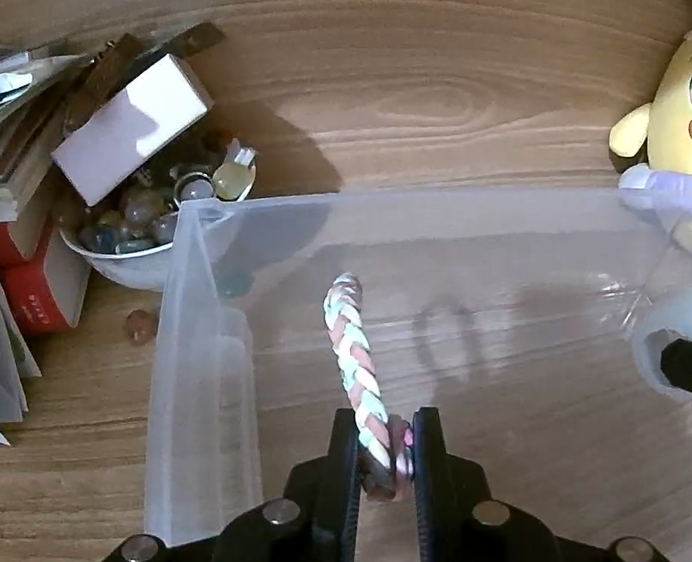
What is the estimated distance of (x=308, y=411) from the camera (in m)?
0.194

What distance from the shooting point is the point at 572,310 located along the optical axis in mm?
237

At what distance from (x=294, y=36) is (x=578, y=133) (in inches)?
9.02

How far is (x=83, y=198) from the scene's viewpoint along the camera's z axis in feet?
0.662

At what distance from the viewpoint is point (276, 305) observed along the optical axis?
0.212 m

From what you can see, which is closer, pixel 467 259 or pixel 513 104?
pixel 467 259

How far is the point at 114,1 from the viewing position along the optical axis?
199mm

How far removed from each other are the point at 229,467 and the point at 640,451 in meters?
0.179

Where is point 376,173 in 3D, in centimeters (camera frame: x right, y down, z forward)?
(2.0, -7.5, 31.6)

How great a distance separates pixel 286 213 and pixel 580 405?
0.520 ft

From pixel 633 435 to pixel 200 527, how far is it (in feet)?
0.621

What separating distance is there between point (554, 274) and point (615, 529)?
134 mm

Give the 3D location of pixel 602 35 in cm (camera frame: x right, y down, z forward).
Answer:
(18.0, -18.2, 26.5)

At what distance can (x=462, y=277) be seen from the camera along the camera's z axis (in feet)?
0.721

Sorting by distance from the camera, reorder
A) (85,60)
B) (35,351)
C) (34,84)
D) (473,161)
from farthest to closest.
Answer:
1. (473,161)
2. (35,351)
3. (85,60)
4. (34,84)

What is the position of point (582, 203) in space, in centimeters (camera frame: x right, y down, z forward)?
(10.9, -3.8, 19.4)

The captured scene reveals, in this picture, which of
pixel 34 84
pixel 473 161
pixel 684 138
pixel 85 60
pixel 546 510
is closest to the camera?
pixel 34 84

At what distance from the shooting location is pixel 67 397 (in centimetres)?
19.6

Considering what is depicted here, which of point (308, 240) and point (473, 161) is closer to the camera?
point (308, 240)

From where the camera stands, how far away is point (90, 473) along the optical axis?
16.9 cm

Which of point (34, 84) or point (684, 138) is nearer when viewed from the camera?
point (34, 84)

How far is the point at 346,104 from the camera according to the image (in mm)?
278

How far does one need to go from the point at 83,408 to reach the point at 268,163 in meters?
0.185
